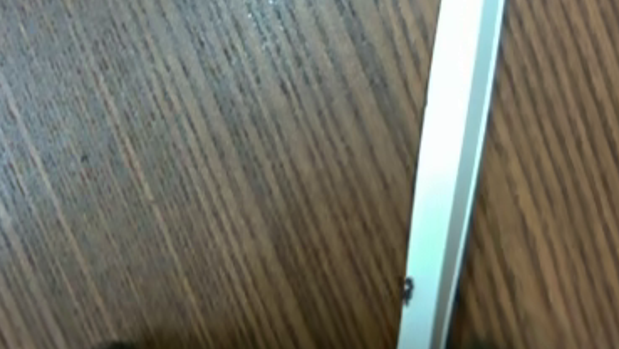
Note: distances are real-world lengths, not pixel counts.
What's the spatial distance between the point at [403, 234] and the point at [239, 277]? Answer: 3.1cm.
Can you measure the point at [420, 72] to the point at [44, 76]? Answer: 6.8cm.
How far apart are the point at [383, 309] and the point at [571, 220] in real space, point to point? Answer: 3.8cm.
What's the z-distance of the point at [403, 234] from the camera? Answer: 9.9cm.
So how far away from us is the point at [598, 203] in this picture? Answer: 10.0cm.
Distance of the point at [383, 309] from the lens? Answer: 9.9cm.
